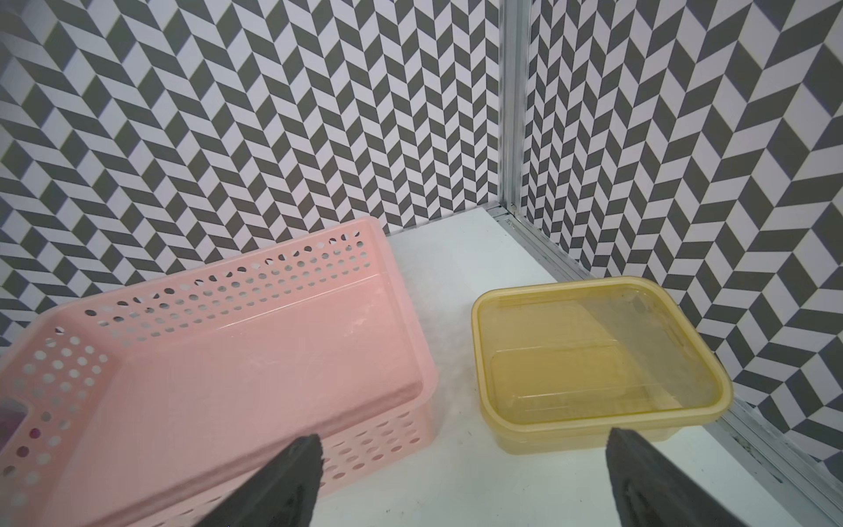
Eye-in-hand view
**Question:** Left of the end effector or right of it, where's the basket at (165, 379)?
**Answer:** Left.

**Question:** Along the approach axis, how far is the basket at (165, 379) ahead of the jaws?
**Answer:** 173 millimetres.

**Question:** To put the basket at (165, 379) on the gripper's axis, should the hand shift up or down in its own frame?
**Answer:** Down.

